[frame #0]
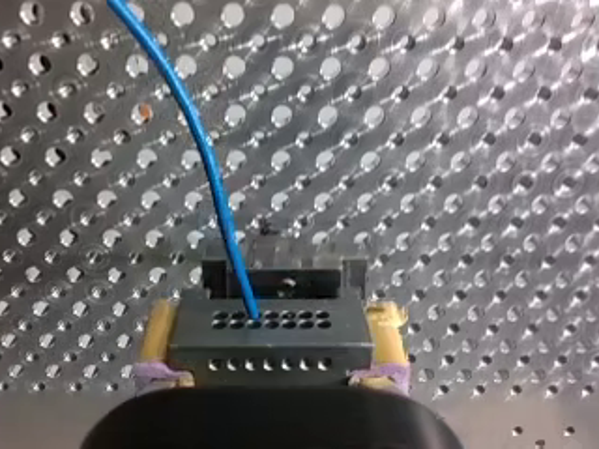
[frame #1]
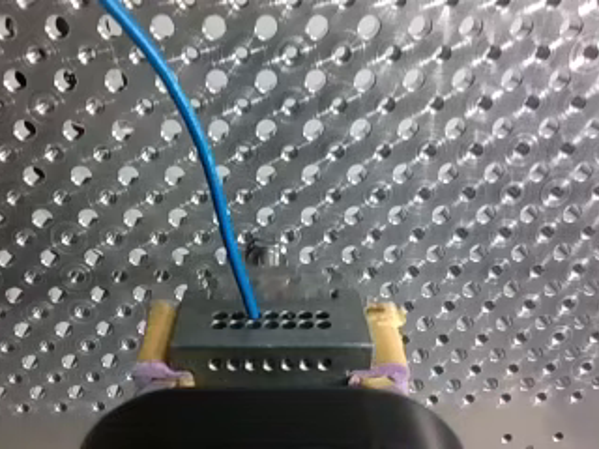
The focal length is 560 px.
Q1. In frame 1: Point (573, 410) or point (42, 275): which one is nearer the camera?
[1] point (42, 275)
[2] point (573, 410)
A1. 1

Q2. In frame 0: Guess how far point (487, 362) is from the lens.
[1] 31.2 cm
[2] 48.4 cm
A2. 1

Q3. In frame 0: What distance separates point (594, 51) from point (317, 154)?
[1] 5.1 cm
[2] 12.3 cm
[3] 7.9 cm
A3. 2

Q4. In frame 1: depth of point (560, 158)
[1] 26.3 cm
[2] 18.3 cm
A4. 1

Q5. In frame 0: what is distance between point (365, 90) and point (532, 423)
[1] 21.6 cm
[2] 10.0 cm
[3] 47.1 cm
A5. 1

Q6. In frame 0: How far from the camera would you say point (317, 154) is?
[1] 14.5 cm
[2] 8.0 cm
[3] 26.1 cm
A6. 3

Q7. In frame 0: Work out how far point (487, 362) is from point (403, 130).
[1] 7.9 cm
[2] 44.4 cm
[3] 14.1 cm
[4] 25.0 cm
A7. 3

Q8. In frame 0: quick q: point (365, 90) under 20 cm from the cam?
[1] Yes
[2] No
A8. 2

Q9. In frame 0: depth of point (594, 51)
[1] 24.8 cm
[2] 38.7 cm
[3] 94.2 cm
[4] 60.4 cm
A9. 1

